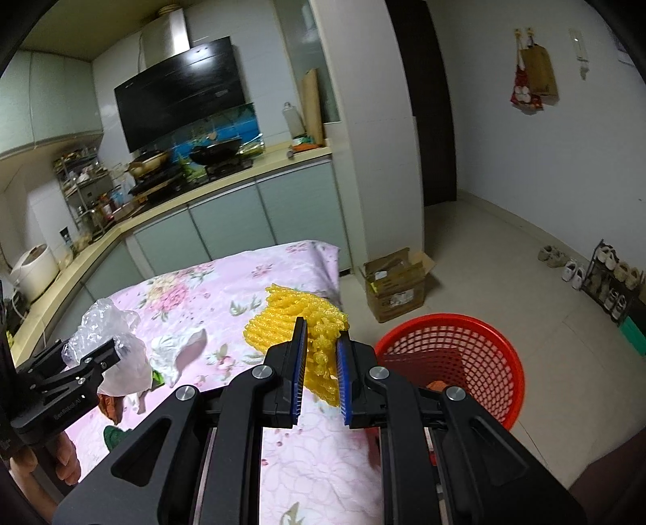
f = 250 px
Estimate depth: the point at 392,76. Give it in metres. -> 0.740 metres
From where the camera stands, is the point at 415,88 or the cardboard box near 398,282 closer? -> The cardboard box near 398,282
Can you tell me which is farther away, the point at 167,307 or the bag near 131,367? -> The point at 167,307
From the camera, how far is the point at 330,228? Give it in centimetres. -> 132.7 centimetres
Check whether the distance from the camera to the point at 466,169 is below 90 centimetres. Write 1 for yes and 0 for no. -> 0
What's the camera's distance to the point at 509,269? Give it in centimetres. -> 119.3 centimetres
